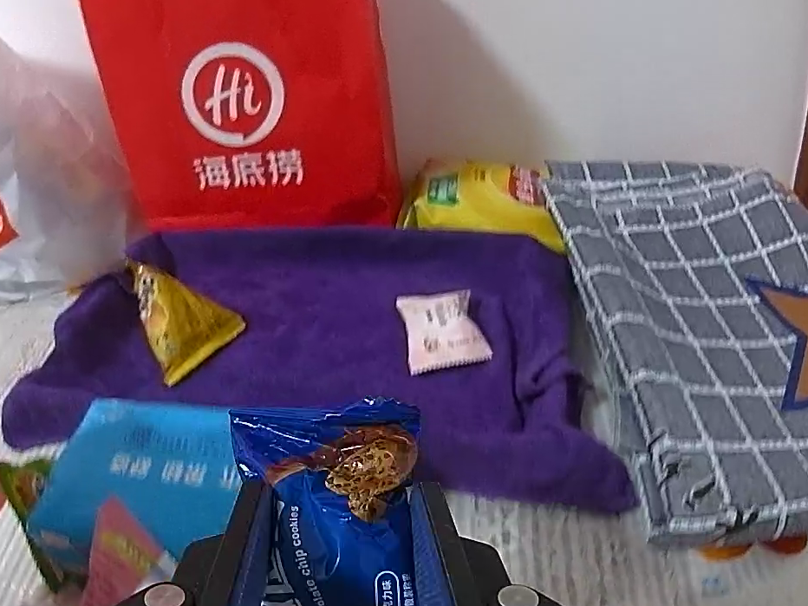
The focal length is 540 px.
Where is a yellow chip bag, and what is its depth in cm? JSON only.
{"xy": [183, 324], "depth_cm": 35.3}
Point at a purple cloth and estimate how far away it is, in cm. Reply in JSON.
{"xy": [313, 293], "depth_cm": 40.7}
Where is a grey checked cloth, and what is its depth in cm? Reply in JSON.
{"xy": [665, 242], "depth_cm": 35.7}
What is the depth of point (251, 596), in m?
0.089
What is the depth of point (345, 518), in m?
0.116
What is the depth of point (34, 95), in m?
0.379
